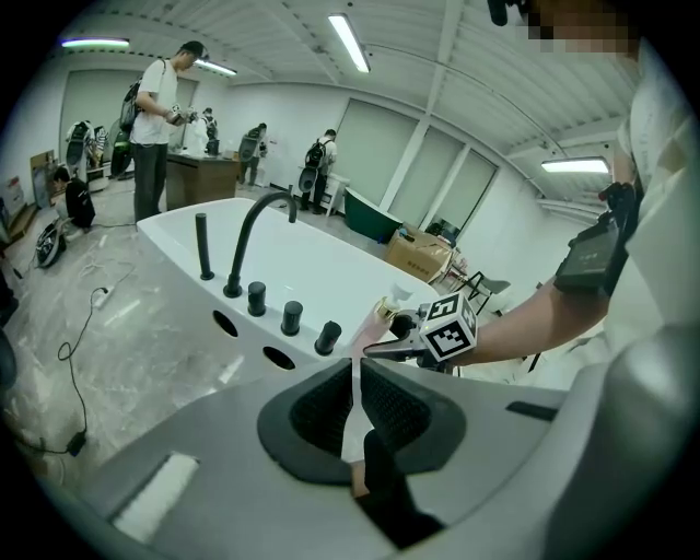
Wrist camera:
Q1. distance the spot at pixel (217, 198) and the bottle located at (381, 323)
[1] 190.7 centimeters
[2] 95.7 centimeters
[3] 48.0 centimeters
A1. 1

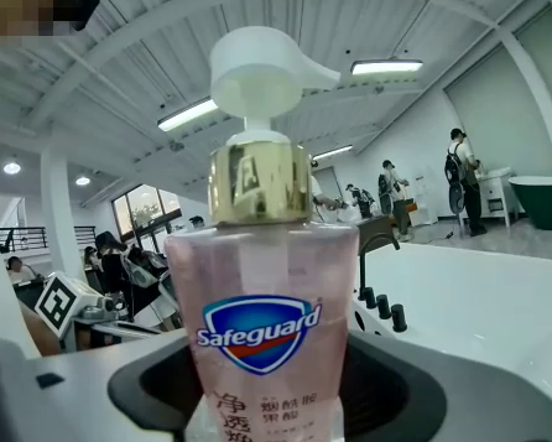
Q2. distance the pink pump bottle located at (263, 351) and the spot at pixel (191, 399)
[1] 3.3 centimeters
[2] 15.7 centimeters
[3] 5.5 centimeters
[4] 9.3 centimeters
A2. 3

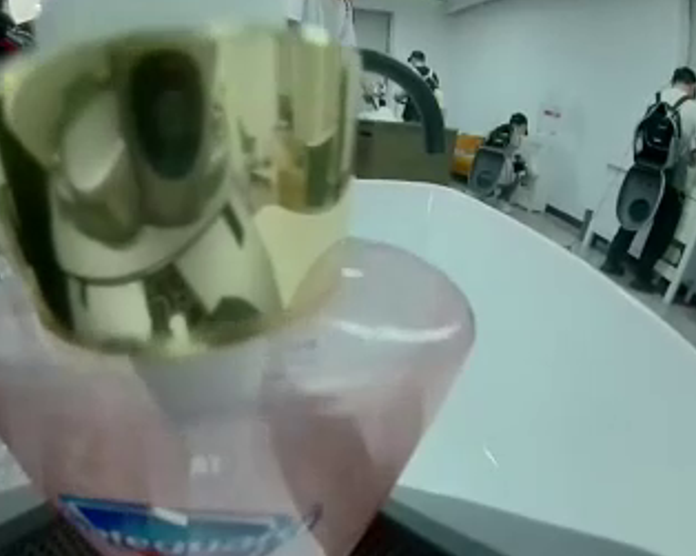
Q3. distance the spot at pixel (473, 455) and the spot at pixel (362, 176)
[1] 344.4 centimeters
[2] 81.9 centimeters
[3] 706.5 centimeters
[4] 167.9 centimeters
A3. 4

